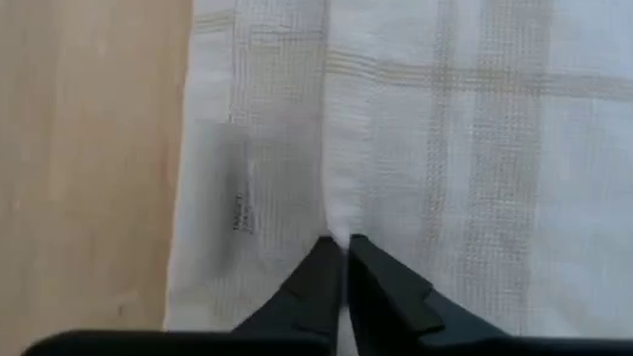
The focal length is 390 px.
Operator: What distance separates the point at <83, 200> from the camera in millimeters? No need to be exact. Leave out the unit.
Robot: 113
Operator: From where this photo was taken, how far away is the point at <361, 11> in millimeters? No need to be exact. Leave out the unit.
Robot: 117
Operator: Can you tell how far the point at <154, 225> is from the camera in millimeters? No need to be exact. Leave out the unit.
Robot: 114
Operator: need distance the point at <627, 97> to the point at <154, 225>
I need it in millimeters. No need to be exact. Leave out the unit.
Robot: 147
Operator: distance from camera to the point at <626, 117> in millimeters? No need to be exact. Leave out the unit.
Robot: 122
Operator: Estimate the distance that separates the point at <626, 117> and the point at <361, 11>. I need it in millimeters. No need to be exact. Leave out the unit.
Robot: 86
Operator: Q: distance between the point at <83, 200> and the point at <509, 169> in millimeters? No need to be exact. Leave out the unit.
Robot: 128
